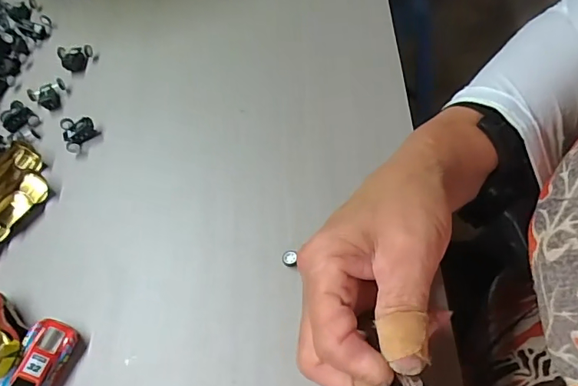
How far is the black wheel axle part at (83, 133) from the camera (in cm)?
38.0
